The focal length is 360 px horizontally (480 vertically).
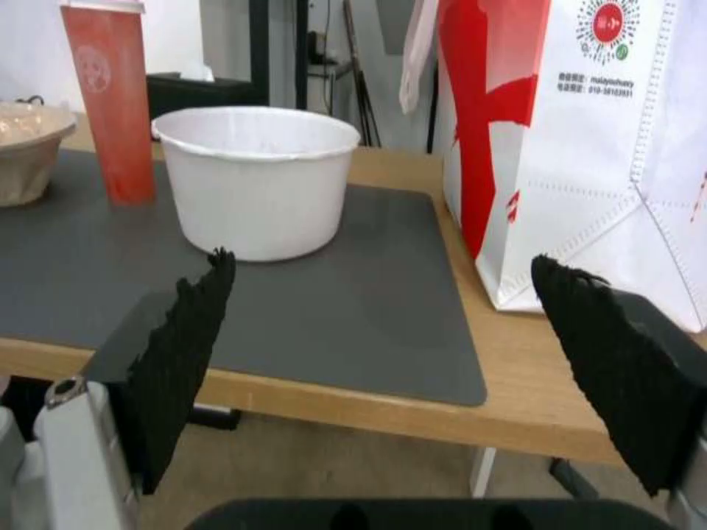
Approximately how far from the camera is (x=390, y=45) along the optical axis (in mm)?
1988

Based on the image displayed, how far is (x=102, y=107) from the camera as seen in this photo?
1.380 ft

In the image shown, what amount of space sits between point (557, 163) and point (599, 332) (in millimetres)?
255

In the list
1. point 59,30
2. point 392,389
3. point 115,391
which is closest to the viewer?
point 115,391

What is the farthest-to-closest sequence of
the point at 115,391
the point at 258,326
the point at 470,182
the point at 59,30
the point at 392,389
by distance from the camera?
the point at 59,30, the point at 470,182, the point at 258,326, the point at 392,389, the point at 115,391

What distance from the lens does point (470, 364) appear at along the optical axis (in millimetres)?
296

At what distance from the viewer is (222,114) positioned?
0.49 meters

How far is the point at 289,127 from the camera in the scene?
1.704ft

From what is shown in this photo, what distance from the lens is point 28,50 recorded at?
0.87 m

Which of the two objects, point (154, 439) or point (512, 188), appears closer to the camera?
point (154, 439)

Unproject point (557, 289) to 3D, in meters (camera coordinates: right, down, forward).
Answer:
(0.061, 0.005, 0.106)

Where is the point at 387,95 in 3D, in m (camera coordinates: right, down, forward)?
(0.257, -1.022, 2.850)

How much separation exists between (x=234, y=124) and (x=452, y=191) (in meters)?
0.31

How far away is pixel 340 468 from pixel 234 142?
0.90m

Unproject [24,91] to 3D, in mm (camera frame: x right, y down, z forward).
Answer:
(-838, -332, 900)

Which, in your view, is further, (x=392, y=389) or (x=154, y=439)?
(x=392, y=389)

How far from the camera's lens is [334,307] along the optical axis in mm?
337

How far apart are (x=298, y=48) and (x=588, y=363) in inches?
59.31

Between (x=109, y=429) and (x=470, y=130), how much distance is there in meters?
0.35

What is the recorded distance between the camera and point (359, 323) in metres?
0.32

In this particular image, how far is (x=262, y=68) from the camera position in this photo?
964mm

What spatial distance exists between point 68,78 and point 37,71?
0.08 m
